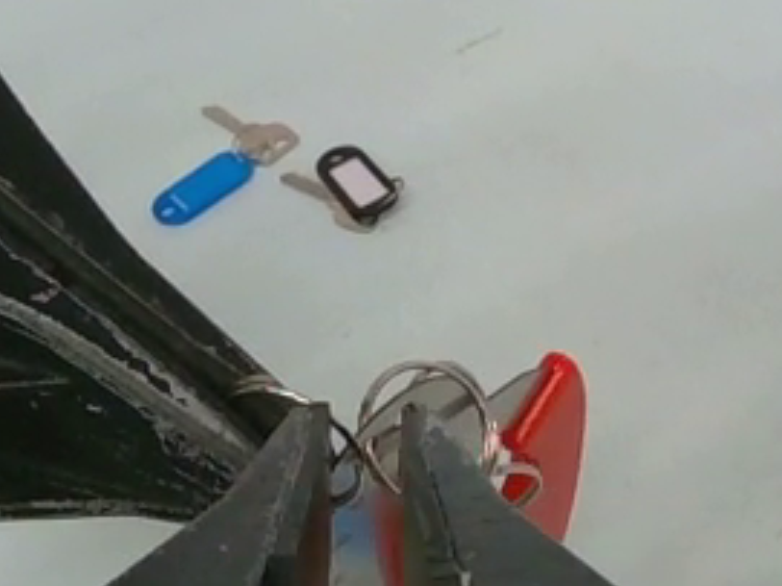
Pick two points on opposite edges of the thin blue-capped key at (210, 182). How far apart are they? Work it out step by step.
Physical size ≈ 4.6 cm
Edges: (157, 219), (245, 159)
Size in the image = √((245 − 157)² + (219 − 159)²) = 107 px
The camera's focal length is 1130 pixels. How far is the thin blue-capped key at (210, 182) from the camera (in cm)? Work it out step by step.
Depth = focal length × physical size ÷ size in the image = 1130 × 4.6 ÷ 107 = 48.6 cm
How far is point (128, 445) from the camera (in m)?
0.16
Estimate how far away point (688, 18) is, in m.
0.52
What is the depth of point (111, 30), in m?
0.57
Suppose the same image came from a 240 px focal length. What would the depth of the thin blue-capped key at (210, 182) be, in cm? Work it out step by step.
Depth = focal length × physical size ÷ size in the image = 240 × 4.6 ÷ 107 = 10.3 cm
